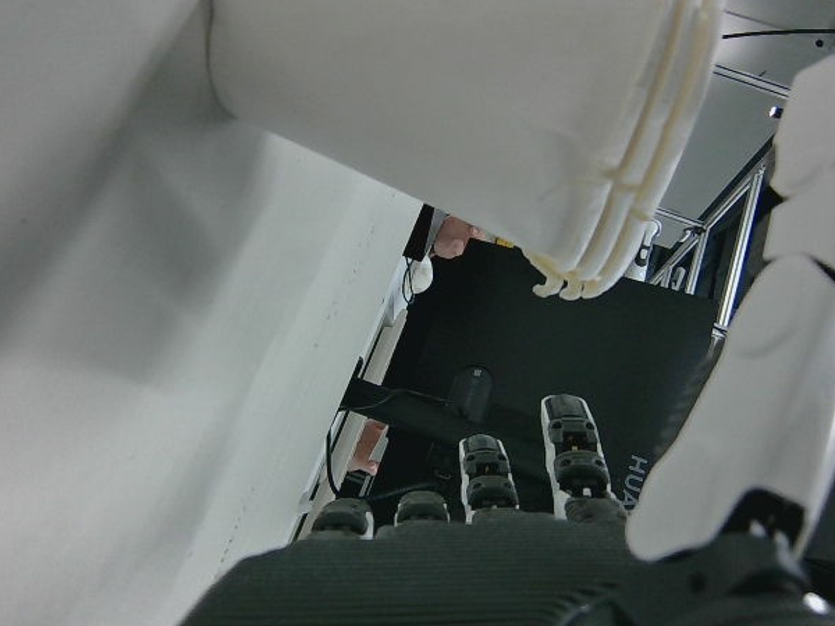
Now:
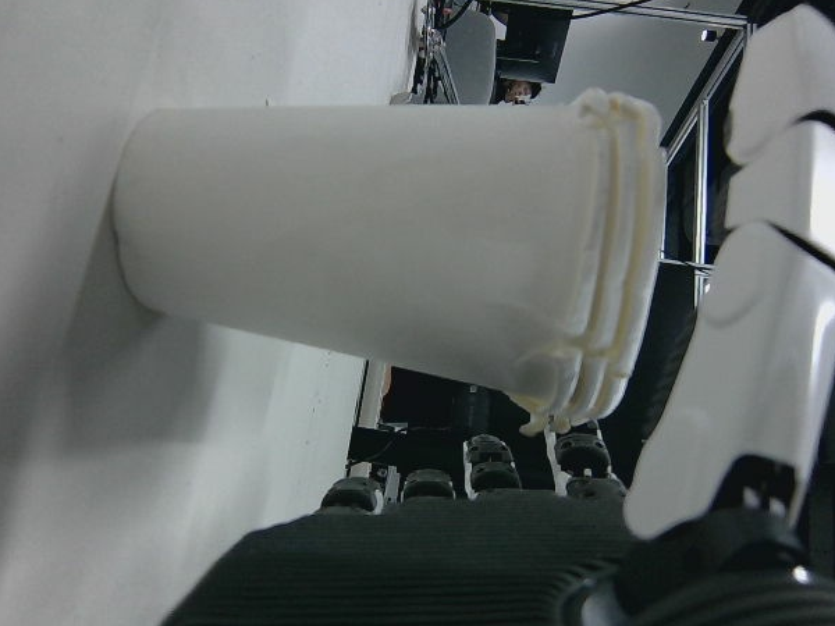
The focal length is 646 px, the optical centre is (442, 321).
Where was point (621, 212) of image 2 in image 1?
[675, 58]
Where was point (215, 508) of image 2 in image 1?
[227, 345]
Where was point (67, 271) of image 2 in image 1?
[167, 19]
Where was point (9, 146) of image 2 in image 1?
out of view
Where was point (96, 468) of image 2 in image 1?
[145, 223]
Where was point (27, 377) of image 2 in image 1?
[113, 92]
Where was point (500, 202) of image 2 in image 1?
[566, 32]
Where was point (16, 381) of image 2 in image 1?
[104, 89]
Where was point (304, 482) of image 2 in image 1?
[305, 384]
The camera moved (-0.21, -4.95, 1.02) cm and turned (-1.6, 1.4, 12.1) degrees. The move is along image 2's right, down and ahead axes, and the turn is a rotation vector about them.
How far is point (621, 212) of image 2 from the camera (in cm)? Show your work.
Match in image 1: (675, 58)
Lens distortion: small
With the camera's turn undone = (675, 58) rotated by (1.6, -1.4, -12.1) degrees = (598, -3)
Disparity in y = -3 - 212 = -215 px
Pixels from centre = -3 - 321 = -324 px
Depth = (focal length · move down - pixels from centre · move ahead) / disparity = (646 · (-4.95) - (-324) · 1.02) / (-215) = (-3197.7 - (-330.48)) / (-215) = -2867.22 / (-215) = 13.3 cm
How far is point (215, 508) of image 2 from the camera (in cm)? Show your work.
Match in image 1: (227, 345)
Lens distortion: small
With the camera's turn undone = (227, 345) rotated by (1.6, -1.4, -12.1) degrees = (218, 374)
Disparity in y = 374 - 508 = -134 px
Pixels from centre = 374 - 321 = 53 px
Depth = (focal length · move down - pixels from centre · move ahead) / disparity = (646 · (-4.95) - 53 · 1.02) / (-134) = (-3197.7 - 54.06) / (-134) = -3251.76 / (-134) = 24.3 cm
